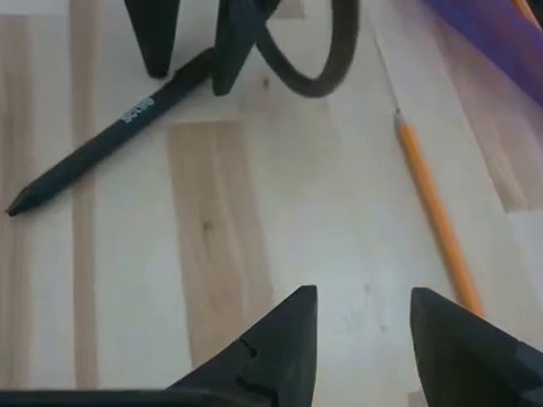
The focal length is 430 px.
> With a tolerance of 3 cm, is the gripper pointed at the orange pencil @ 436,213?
nope
